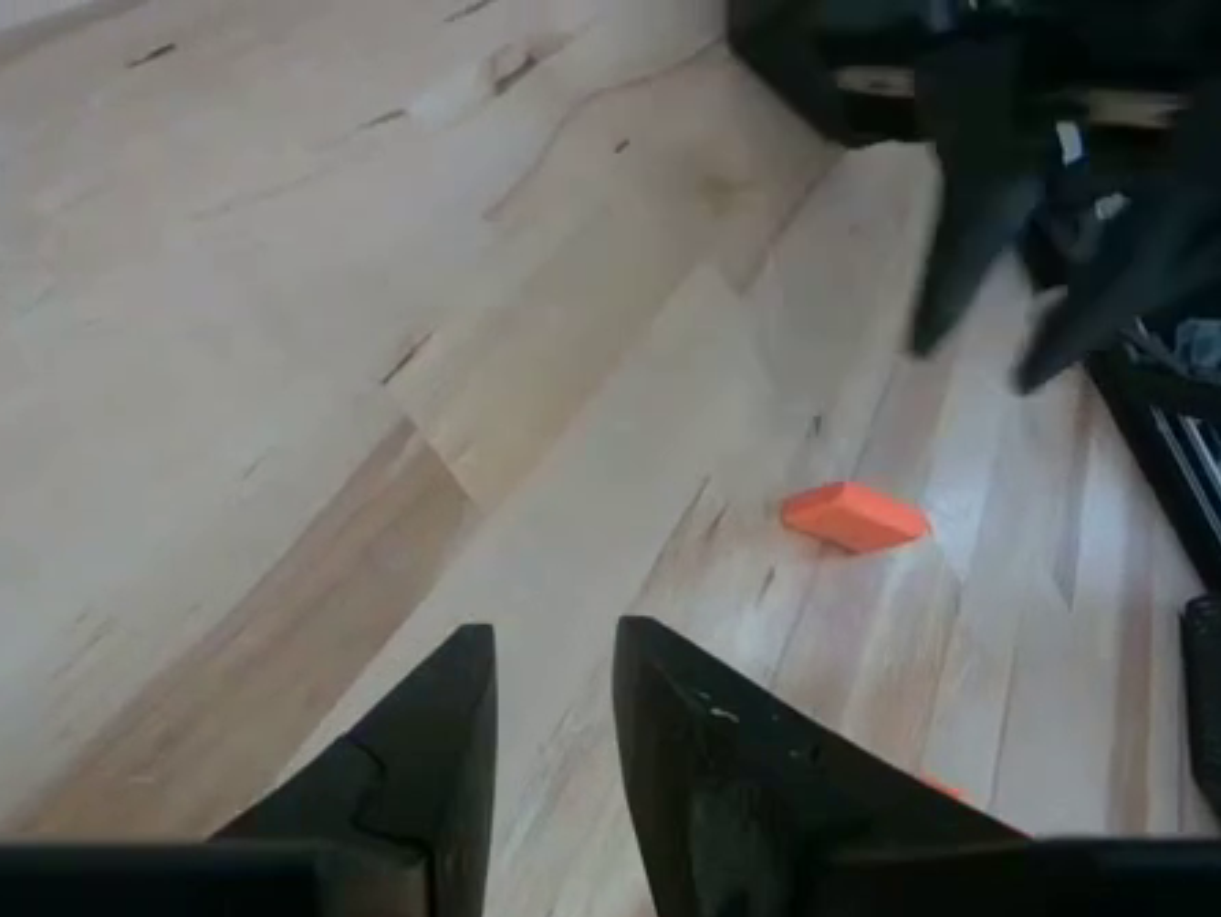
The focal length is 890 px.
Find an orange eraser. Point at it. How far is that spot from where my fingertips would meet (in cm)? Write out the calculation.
Where the fingertips would meet: at (564, 657), depth ≈ 11.0 cm
Orange eraser: at (839, 510), depth ≈ 28.1 cm
Forward = object depth − fingertip depth = 28.1 − 11.0 = 17.1 cm
Right of the fingertips ≈ 10.3 cm
Down from the fingertips ≈ -1.6 cm
Distance = √(forward² + right² + down²) = √(17.1² + 10.3² + (-1.6)²) = 20.0 cm
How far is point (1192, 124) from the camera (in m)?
0.206
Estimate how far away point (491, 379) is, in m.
0.216
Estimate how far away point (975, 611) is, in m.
0.360
